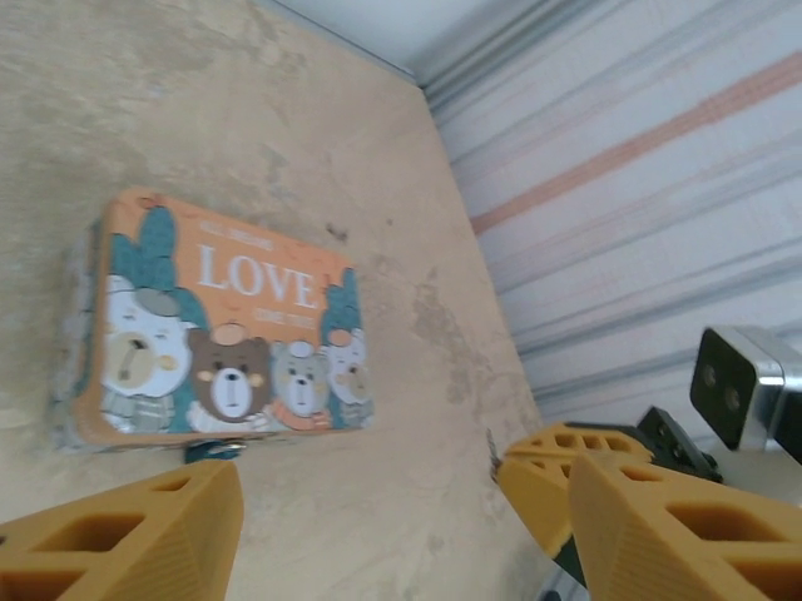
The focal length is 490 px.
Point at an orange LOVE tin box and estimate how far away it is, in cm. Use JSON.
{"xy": [213, 326], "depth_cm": 26.3}
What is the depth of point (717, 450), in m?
0.228
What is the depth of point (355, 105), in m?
0.611
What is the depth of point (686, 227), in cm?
65.7
